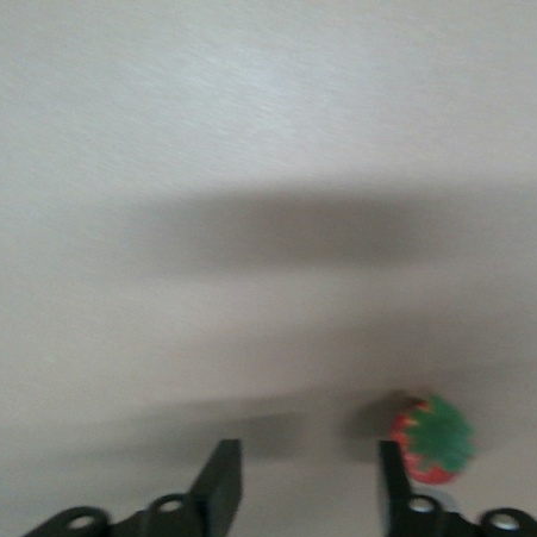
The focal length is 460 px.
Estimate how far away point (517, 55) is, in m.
0.159
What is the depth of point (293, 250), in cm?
17.2
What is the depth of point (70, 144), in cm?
15.7
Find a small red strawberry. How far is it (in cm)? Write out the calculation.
Location: (432, 434)
Opposite edges: (409, 408), (456, 473)
Span in the image = sqrt((456 - 409)^2 + (473 - 408)^2) = 80 px
Physical span ≈ 3.0 cm
Distance from the camera = focal length * physical span / span in the image = 460 * 3.0 / 80 = 17.2 cm
